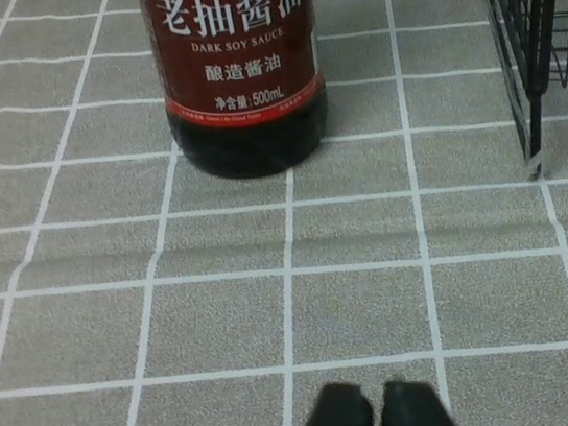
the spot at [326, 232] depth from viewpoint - 34.2 cm.
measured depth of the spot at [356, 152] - 37.6 cm.
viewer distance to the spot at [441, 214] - 34.0 cm.
